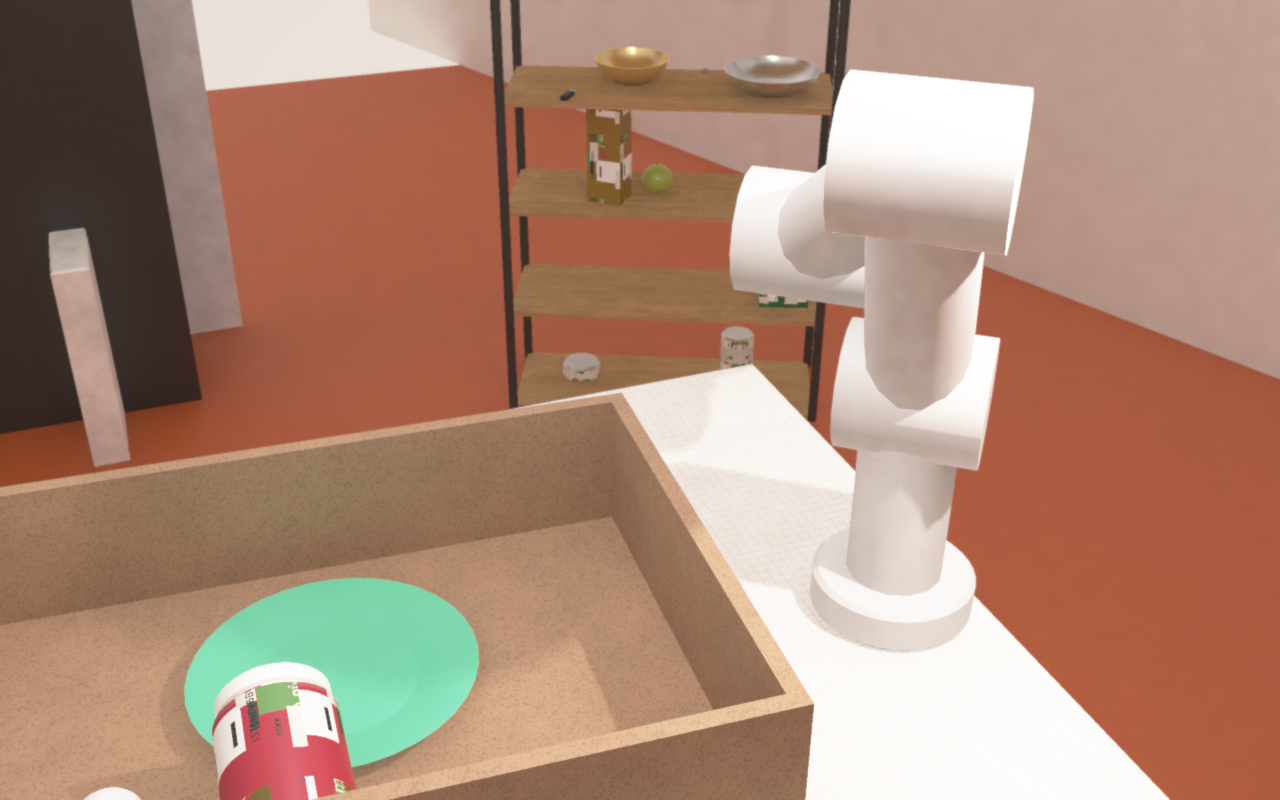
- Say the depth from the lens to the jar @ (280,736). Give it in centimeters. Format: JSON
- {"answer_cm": 84.1}
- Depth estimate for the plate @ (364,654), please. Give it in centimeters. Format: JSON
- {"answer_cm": 104.1}
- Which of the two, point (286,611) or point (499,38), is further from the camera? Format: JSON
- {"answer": "point (499,38)"}
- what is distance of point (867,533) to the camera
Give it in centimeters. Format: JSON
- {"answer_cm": 104.9}
